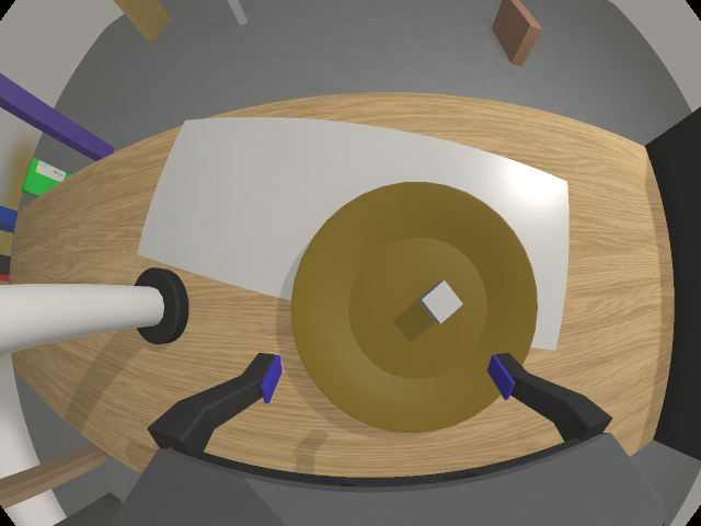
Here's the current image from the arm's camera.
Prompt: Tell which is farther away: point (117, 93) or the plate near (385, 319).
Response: Point (117, 93).

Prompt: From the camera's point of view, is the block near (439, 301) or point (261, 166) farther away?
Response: Point (261, 166).

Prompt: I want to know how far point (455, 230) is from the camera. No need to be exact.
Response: Around 9 inches.

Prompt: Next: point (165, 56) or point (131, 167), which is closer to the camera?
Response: Point (131, 167).

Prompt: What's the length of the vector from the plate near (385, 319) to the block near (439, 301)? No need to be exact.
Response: Around 2 inches.

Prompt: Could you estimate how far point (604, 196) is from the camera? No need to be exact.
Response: Around 9 inches.

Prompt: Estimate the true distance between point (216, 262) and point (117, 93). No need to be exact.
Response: Around 98 inches.

